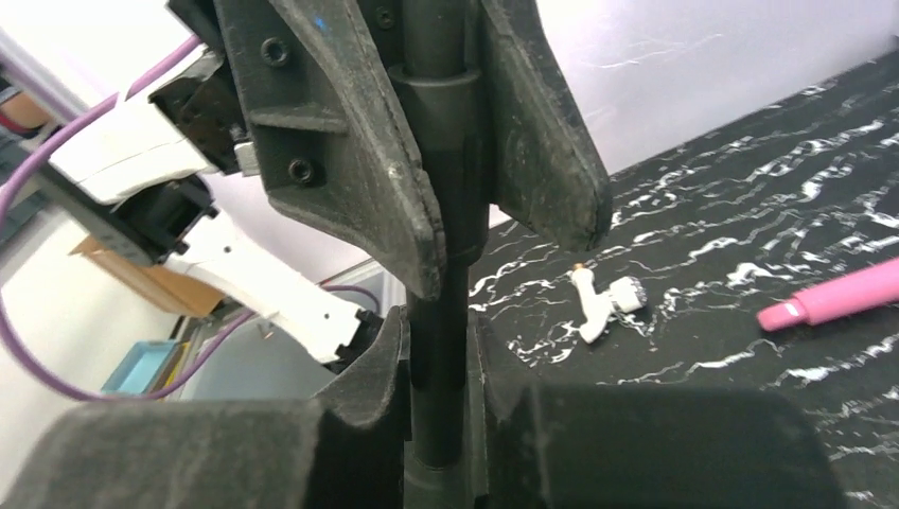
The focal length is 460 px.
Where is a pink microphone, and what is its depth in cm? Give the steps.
Position in the image: (863, 291)
Edges: (826, 282), (837, 317)
Apparent span = sqrt((837 - 826)**2 + (317 - 282)**2) = 37 px
Real span ~ 3.3 cm
Depth = focal length * real span / apparent span = 460 * 3.3 / 37 = 41.0 cm
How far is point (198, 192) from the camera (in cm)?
44.0
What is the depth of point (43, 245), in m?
2.059
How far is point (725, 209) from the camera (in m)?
0.567
